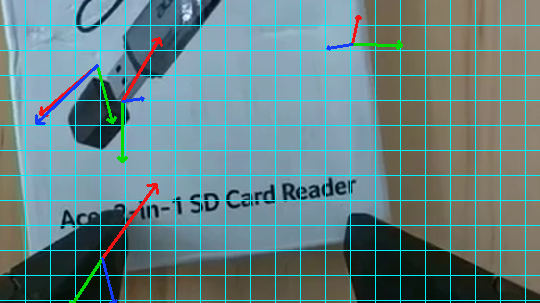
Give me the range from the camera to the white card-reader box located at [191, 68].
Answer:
Roughly 11.0 centimeters.
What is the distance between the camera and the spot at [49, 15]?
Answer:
Roughly 10.5 centimeters.
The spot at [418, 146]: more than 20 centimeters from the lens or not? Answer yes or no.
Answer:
No.
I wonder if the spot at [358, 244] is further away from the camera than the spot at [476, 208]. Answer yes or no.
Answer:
No.
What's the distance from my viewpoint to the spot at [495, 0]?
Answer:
Roughly 12.6 centimeters.
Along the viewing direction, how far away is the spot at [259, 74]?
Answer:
Roughly 11.2 centimeters.
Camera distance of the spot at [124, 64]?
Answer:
Roughly 10.8 centimeters.
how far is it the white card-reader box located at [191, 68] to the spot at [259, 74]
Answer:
Roughly 1.6 centimeters.
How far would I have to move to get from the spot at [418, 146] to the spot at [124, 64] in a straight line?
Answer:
Roughly 7.3 centimeters.
